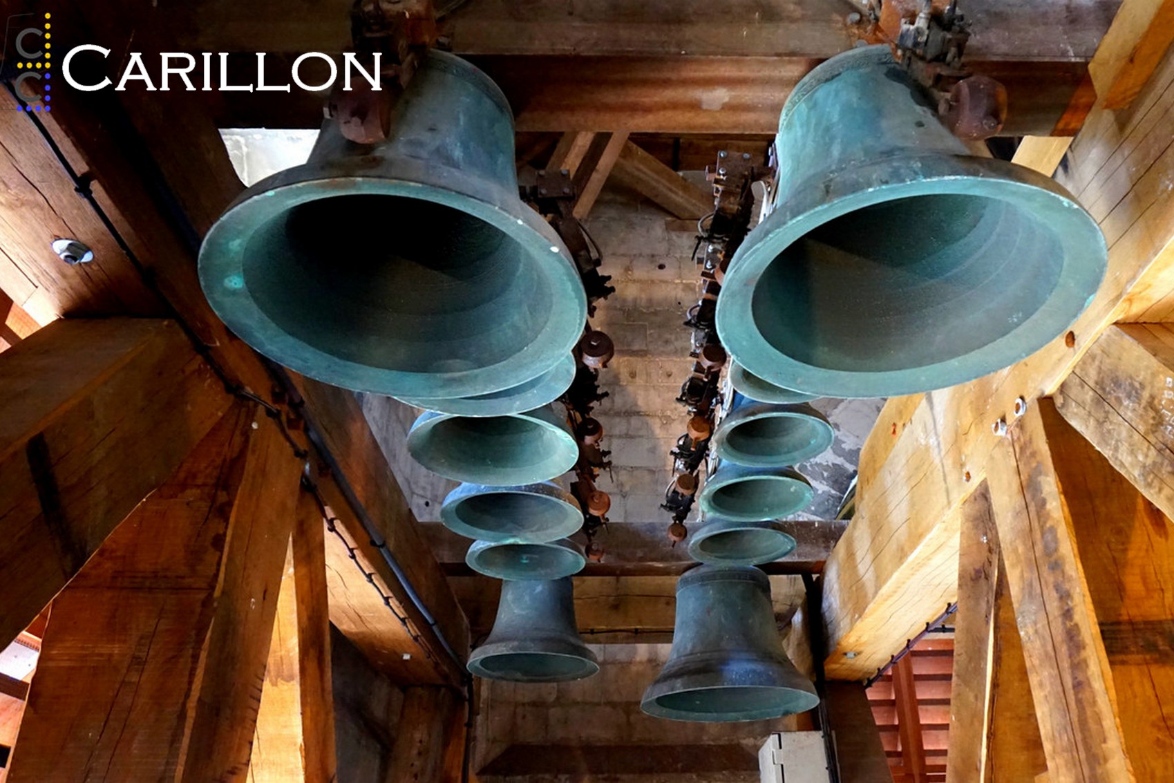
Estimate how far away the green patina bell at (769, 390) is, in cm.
264.1
